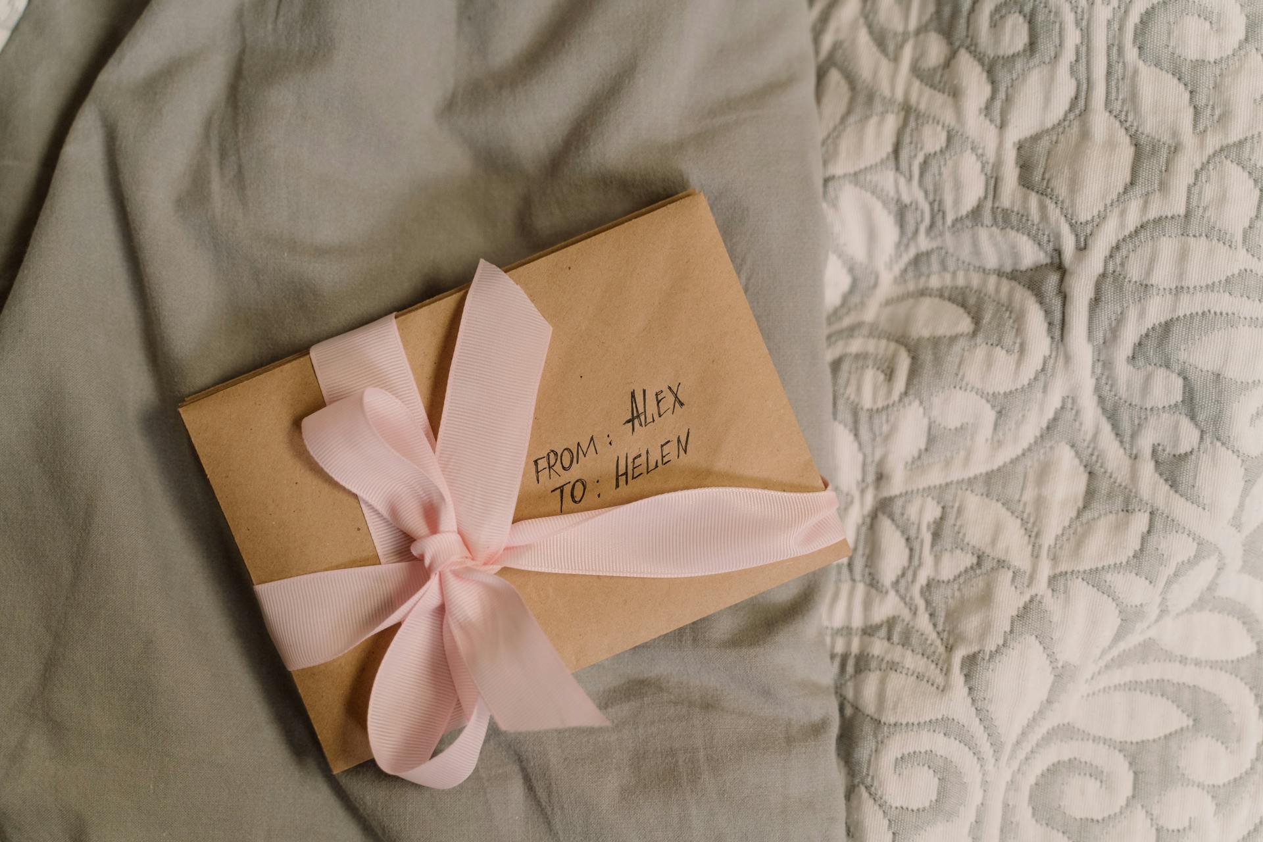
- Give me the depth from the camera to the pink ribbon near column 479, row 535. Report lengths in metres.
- 0.331 m
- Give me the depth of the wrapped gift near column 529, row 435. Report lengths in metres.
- 0.338 m
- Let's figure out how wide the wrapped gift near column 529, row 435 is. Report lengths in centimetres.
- 17.1 cm
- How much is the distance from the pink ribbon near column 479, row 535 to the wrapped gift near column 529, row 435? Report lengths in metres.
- 0.034 m
